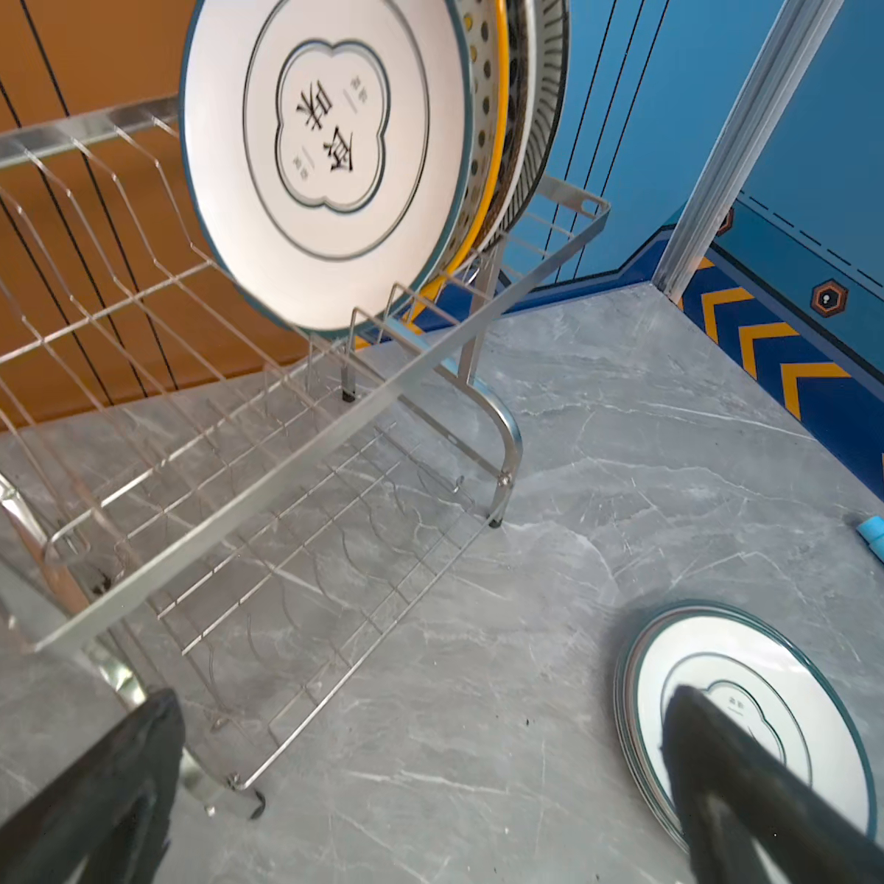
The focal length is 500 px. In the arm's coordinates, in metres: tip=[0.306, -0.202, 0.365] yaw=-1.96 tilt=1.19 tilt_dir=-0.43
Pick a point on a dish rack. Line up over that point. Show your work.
Dish rack: pixel (225, 529)
Where the gripper would land: (374, 851)
Gap right in the image ≈ -0.056 m
Gap up in the image ≈ 0.054 m
Image right, in the arm's axes = (cos(yaw), sin(yaw)) = (cos(-1.96), sin(-1.96)) = (-0.379, -0.925)
Image up, in the arm's axes = (-sin(yaw), cos(yaw)) = (0.925, -0.379)
Move = gap right × image right + gap up × image up = -0.056 × (-0.379, -0.925) + 0.054 × (0.925, -0.379) = (0.071, 0.031) m
New position = tip + move = (0.306, -0.202) + (0.071, 0.031) = (0.377, -0.171) m
Distance to move = √(0.071² + 0.031²) = 0.077 m
Lined up before the move (within 0.02 m)? 0.077 ≥ 0.02, so no
